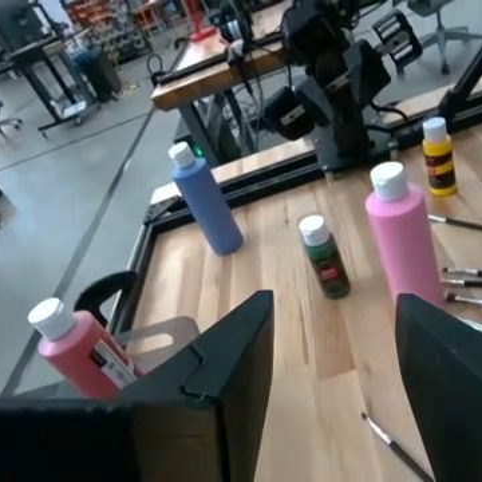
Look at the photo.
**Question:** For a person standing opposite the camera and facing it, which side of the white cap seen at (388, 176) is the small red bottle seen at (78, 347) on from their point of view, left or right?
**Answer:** right

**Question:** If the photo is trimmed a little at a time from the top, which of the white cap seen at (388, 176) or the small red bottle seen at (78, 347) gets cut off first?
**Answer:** the white cap

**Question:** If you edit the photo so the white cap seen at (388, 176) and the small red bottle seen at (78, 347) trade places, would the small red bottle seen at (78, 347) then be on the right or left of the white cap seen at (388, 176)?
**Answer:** right

